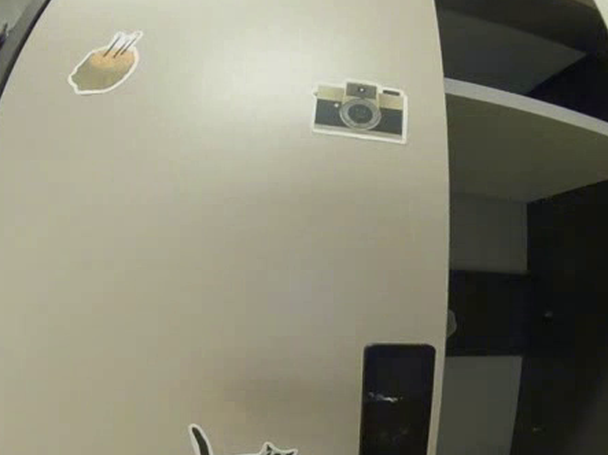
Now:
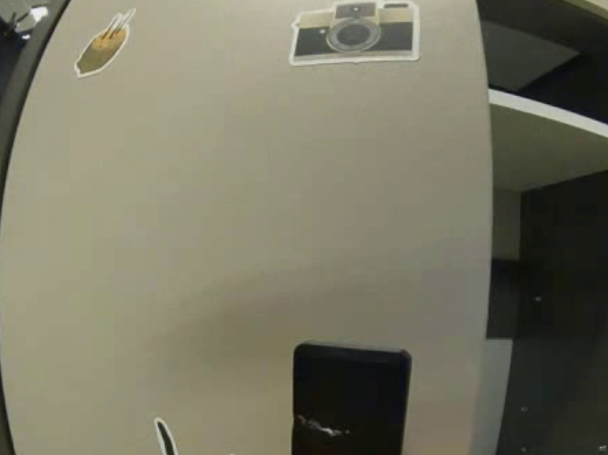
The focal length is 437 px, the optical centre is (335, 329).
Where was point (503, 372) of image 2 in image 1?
[512, 391]
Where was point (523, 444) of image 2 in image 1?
out of view
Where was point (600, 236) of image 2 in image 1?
out of view
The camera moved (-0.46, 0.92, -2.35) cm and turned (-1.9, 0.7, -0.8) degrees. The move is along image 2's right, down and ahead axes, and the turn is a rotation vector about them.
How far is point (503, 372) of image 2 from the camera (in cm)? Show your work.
Match in image 1: (512, 391)
Lens distortion: too large to triangulate
Estimated depth ≈ 57.7 cm
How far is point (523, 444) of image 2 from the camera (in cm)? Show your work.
Match in image 1: out of view, so can't triangulate
Estimated depth ≈ 52.4 cm
